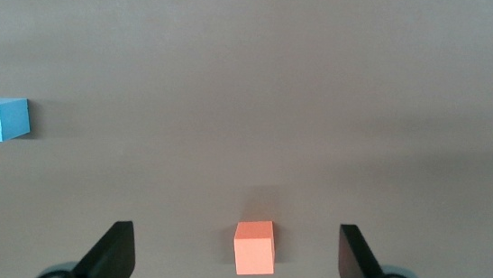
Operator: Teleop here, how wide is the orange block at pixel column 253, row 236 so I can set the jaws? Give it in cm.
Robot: The width across the orange block at pixel column 253, row 236 works out to 6.3 cm.
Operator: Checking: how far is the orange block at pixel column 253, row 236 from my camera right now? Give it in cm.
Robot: The camera sees the orange block at pixel column 253, row 236 at a depth of 57.0 cm.
